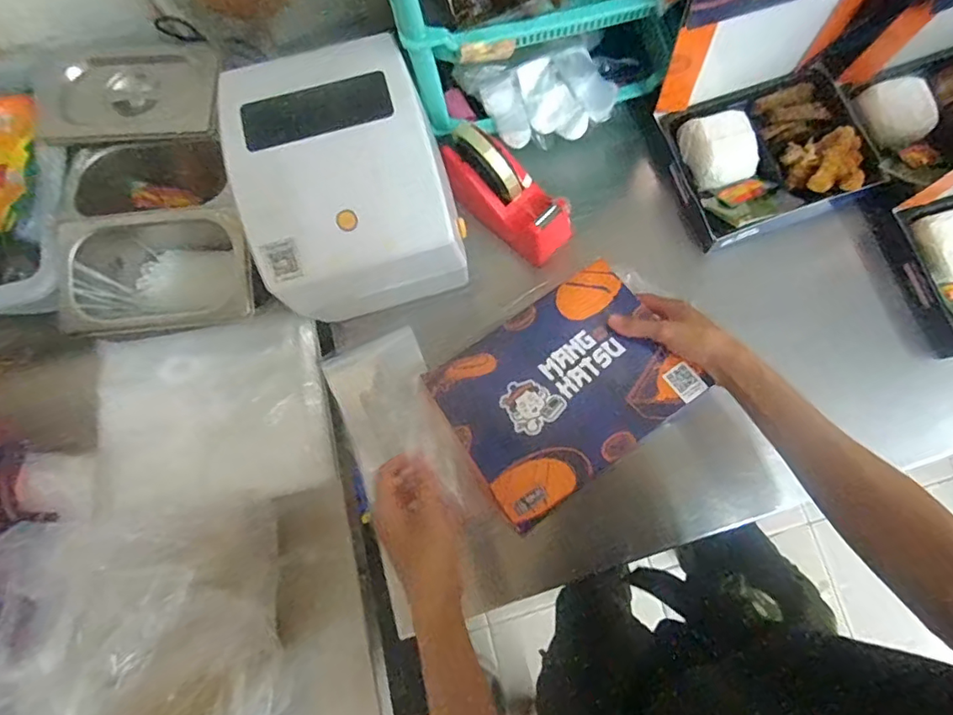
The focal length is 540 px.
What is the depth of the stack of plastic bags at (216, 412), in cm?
54.3
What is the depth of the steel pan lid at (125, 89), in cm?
56.3
